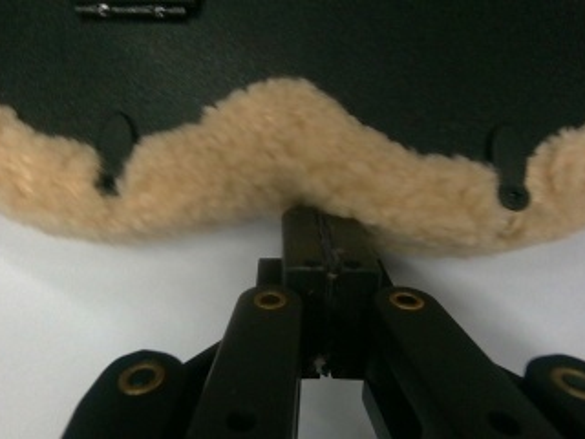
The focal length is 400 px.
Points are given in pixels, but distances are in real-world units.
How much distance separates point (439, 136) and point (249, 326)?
0.211 ft

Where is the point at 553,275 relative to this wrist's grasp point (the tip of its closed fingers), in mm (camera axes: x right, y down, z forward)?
(72, 10, 6)

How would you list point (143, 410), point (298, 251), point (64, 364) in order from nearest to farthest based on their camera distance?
point (143, 410) < point (298, 251) < point (64, 364)

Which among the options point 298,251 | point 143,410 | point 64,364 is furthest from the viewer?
point 64,364

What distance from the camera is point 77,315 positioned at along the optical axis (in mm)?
113

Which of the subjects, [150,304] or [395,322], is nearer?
[395,322]

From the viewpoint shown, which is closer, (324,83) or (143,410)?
(143,410)

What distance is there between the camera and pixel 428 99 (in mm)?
96

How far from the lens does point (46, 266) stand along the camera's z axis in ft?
0.38

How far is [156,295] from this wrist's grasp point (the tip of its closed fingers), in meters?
0.05

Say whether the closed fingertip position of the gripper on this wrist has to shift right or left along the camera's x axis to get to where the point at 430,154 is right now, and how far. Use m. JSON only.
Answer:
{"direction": "right", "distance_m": 0.029}

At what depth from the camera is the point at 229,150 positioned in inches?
3.67

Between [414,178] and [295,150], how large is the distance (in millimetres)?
31

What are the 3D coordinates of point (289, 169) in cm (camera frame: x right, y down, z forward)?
(-0.1, -1.2, 9.5)

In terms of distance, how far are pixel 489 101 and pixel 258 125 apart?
0.191 feet

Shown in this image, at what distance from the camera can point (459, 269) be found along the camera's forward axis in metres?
0.11

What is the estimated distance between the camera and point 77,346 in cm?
11.1

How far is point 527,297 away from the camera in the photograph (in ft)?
0.39

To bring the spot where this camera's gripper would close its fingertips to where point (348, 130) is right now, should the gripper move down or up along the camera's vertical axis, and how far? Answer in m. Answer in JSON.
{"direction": "up", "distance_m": 0.031}

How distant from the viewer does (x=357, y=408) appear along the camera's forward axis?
10.3 centimetres

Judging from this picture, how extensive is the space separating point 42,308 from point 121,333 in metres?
0.03

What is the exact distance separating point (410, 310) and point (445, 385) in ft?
0.06

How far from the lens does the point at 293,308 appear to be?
69mm

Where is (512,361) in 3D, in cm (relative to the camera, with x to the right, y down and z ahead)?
(6.2, 4.0, 11.4)

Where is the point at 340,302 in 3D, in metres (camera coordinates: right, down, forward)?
(0.009, 0.016, 0.078)

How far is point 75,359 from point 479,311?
0.384 ft

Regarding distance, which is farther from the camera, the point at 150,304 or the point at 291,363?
the point at 150,304
